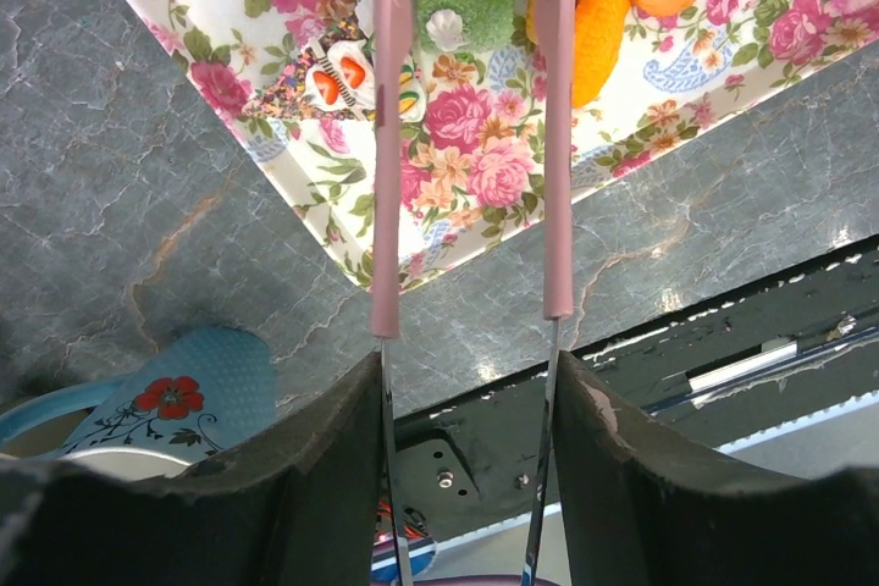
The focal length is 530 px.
**If the picture were rotated 90 degrees to the left, would the blue flowered cup at pixel <194, 385> sit below or above the orange cake at pixel <597, 44>?
[A] above [B] below**
[B]

**If you reflected this image in a mirror held along its side edge, would the reflection show the blue flowered cup at pixel <194, 385> to the right or left of the orange cake at pixel <597, 44>?
[A] left [B] right**
[B]

